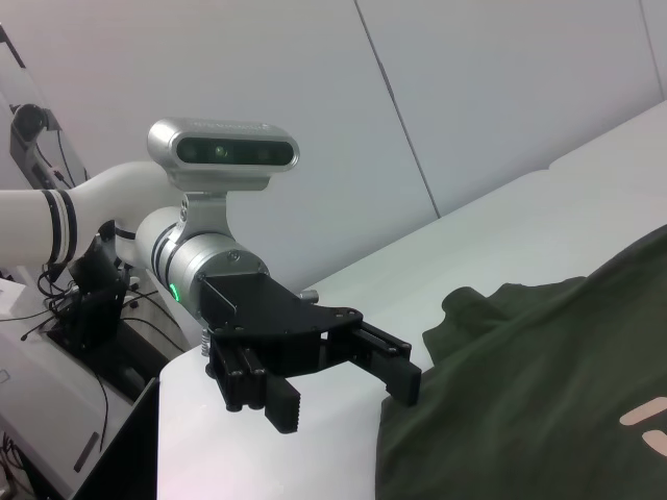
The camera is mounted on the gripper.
> For this image, determine the depth of the shirt at pixel 541,396. A rough figure will do.
about 463 mm
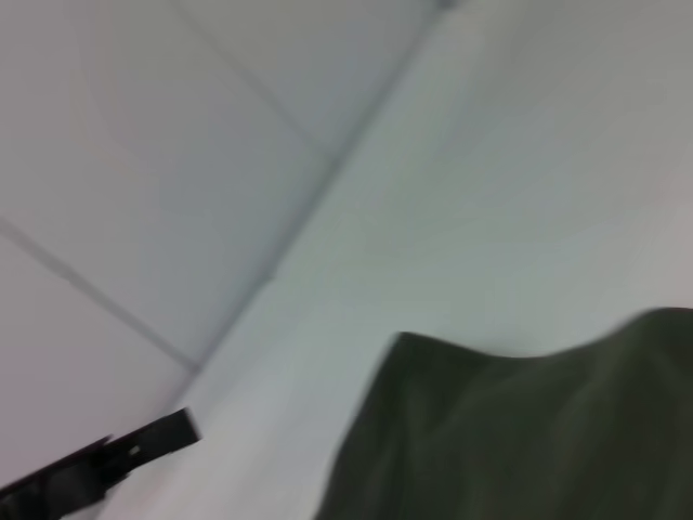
> For this image, determine the depth of the shirt at pixel 519,433. A rough figure will do.
about 369 mm
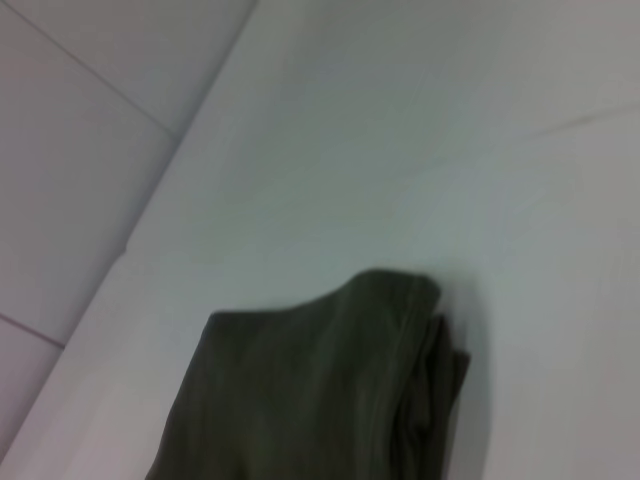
> For this image, determine the depth of the spot at pixel 274,398. A rough figure will do.
about 430 mm
